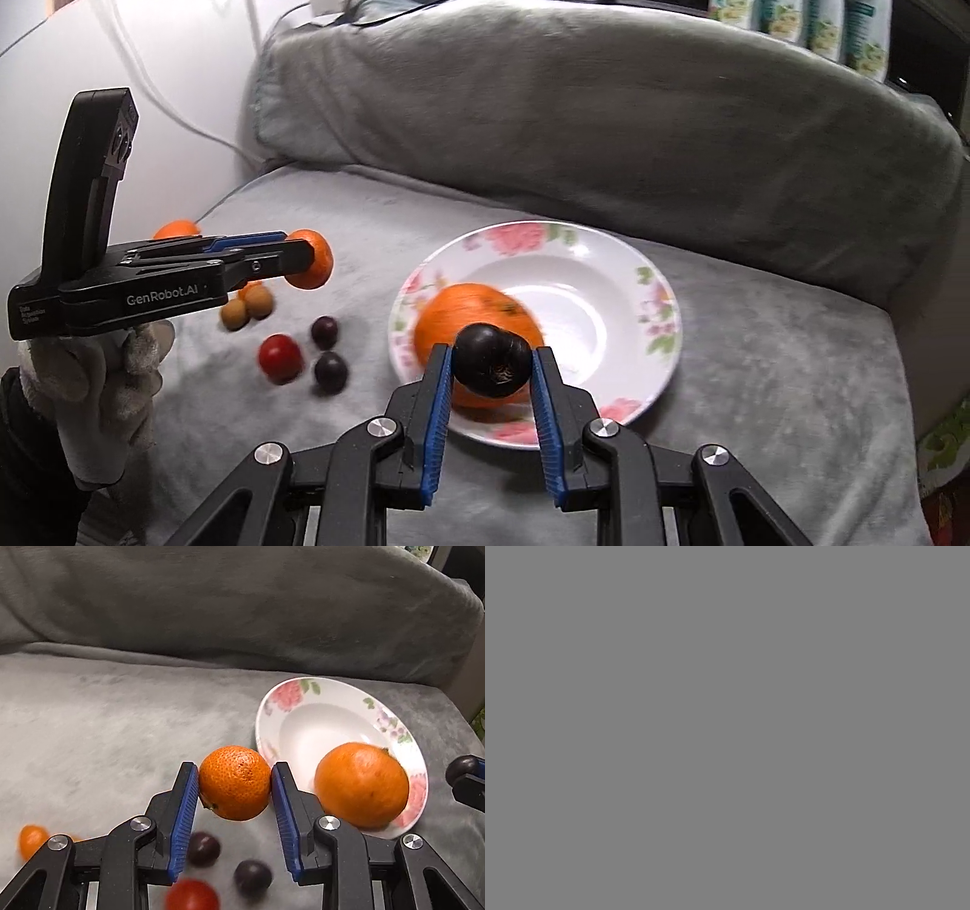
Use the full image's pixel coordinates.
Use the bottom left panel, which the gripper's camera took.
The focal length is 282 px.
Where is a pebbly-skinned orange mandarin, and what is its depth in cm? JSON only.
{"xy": [234, 783], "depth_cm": 11.7}
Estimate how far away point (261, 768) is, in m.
0.124
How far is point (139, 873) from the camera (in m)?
0.063
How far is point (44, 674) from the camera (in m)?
0.241
